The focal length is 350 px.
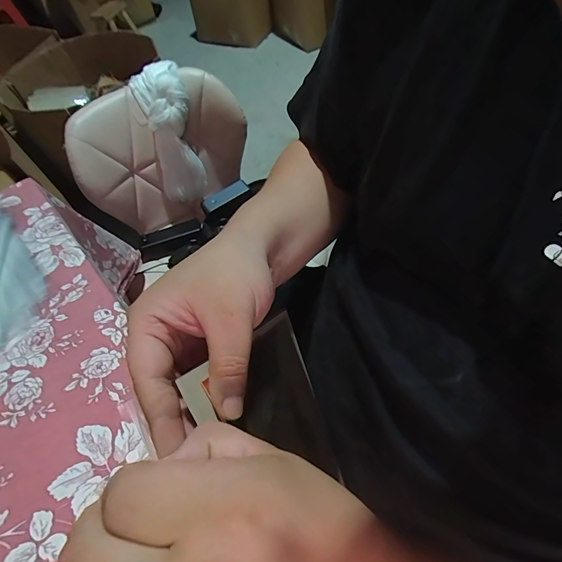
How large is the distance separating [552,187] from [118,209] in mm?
833

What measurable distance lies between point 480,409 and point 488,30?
8.70 inches

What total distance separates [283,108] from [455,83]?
5.874ft

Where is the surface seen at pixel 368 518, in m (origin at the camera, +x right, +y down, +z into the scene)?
(0.039, 0.106, 0.156)

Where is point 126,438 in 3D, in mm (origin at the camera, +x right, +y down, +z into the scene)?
(-135, 138, 305)

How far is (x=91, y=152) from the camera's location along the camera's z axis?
738 millimetres

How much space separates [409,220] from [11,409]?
1.282 feet

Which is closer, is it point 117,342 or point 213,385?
point 213,385

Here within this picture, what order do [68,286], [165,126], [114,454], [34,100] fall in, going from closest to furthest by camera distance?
[114,454] < [68,286] < [165,126] < [34,100]

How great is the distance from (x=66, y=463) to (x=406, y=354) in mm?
299

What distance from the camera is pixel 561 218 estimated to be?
6.97 inches

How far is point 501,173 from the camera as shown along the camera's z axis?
19.0 cm

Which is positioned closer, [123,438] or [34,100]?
[123,438]

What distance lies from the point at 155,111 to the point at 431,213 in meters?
0.712

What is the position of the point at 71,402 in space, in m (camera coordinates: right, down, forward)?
(-0.197, 0.114, 0.328)

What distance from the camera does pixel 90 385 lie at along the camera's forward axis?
33.4cm

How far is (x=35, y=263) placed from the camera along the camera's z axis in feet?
1.397

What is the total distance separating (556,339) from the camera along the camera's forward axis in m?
0.188

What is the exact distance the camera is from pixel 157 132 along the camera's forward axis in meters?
0.779

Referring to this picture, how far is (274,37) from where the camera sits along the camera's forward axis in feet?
6.847

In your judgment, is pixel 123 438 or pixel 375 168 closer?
pixel 375 168

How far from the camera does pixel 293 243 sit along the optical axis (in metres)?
0.310

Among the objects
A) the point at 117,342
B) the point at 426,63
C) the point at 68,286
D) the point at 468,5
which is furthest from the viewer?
the point at 68,286
